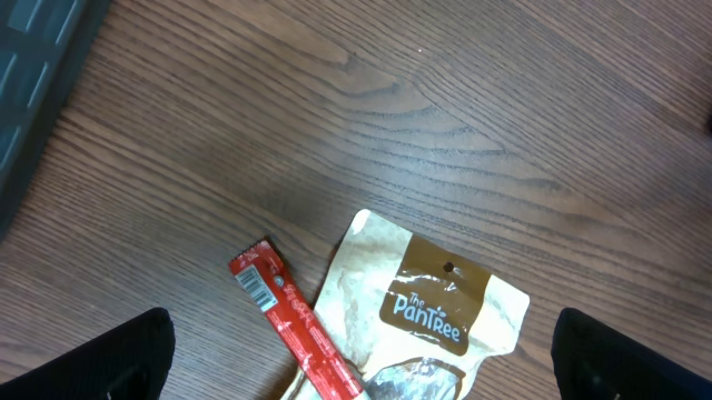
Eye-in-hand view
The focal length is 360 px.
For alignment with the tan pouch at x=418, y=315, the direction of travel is right.
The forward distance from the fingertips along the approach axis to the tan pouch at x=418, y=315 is 4.8 inches.
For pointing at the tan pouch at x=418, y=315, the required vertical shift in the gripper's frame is down.
